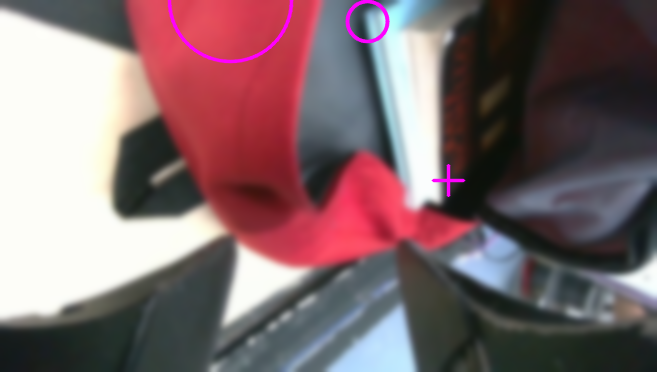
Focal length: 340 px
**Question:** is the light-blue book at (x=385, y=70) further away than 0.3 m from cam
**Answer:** No.

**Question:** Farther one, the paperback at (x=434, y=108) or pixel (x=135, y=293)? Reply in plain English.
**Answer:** The paperback at (x=434, y=108) is the more distant one.

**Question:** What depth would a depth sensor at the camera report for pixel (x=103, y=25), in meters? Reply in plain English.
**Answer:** Close to 0.14 m.

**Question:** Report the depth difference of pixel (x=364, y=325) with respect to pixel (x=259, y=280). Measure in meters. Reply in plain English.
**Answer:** Pixel (x=364, y=325) is farther by 0.12 m.

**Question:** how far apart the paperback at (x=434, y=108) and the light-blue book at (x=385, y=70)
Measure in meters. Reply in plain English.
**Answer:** 0.04 m

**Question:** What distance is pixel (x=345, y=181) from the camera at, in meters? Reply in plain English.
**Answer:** 0.22 m, roughly.

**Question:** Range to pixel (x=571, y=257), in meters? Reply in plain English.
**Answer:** It's roughly 0.21 m from the lens.

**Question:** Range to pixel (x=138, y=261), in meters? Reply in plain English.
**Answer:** Depth: 0.19 m.

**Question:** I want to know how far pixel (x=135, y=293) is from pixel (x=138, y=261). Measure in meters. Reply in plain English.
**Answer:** About 0.12 m apart.

